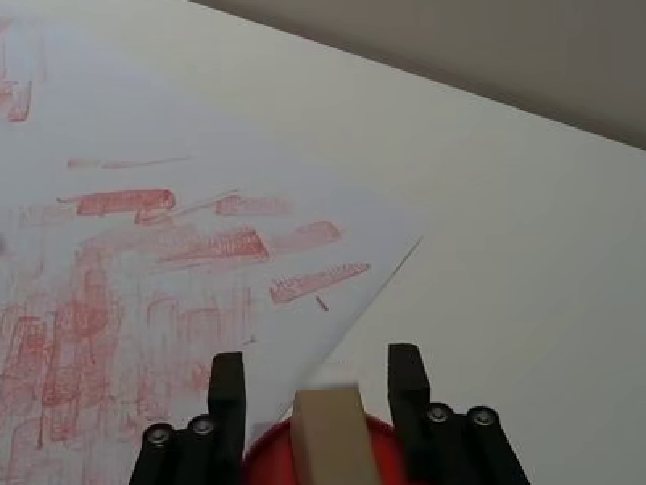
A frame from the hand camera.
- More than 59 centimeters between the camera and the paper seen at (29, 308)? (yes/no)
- No.
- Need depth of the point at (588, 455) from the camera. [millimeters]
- Roughly 215 millimeters.
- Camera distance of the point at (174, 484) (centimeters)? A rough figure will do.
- 13 centimeters, roughly.
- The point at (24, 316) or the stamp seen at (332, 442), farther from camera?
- The point at (24, 316).
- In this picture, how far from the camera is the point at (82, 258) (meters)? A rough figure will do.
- I'd estimate 0.26 meters.
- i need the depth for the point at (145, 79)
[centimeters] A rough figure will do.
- Maybe 32 centimeters.
